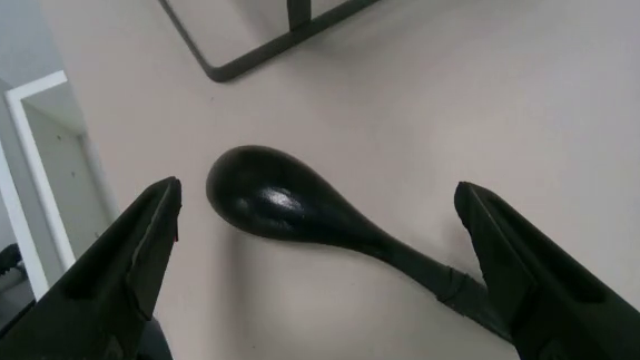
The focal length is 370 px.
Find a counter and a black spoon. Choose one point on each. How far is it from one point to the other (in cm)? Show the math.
Counter: at (496, 100), depth ≈ 21.6 cm
Black spoon: at (341, 227), depth ≈ 16.1 cm
Gap across the image ≈ 12.2 cm
Depth gap = 21.6 − 16.1 = 5.5 cm
Distance = √(gap across the image² + depth gap²) = √(12.2² + 5.5²) = 13.4 cm
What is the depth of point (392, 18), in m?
0.220
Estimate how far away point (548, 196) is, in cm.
20.5
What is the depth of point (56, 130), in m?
0.554
